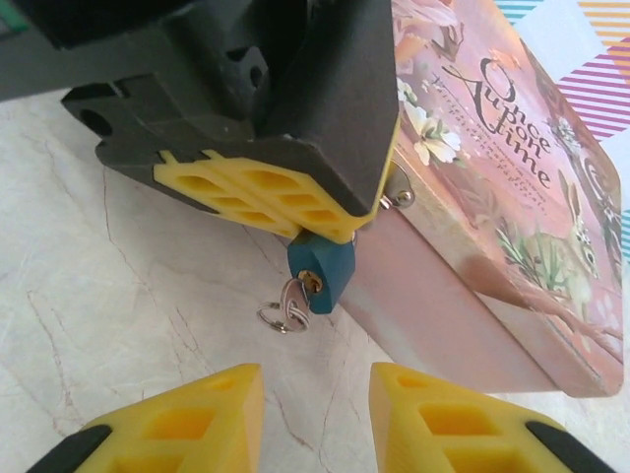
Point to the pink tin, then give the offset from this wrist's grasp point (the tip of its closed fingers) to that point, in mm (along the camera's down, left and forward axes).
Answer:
(493,198), offset (-50, -68, 53)

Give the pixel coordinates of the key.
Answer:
(292, 304)

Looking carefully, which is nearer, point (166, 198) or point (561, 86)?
point (166, 198)

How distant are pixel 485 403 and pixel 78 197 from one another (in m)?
0.15

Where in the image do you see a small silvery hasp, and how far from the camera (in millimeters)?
(397, 198), 131 millimeters

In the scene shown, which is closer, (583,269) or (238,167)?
(238,167)

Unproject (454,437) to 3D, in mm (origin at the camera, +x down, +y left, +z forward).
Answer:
(31, -23, 60)

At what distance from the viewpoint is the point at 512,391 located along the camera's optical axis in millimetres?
164

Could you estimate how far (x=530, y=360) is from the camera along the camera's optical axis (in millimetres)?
149

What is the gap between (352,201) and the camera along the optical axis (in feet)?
0.26

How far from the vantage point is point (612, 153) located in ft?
1.46

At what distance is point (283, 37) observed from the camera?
0.07 meters

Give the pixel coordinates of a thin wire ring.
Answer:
(272, 316)

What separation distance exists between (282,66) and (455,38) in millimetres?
153

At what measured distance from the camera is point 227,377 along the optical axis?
0.272 ft

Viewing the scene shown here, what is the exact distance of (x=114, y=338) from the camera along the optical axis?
13.7cm

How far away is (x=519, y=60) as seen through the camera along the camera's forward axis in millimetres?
224

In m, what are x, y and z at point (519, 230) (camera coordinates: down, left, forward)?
(-0.003, -0.080, 0.146)

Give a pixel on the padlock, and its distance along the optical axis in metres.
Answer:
(321, 276), 0.111 metres

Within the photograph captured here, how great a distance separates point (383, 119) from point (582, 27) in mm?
492

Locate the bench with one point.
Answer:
(119, 296)

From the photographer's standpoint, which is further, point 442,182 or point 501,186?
point 501,186

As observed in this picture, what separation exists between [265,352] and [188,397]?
3.71 inches
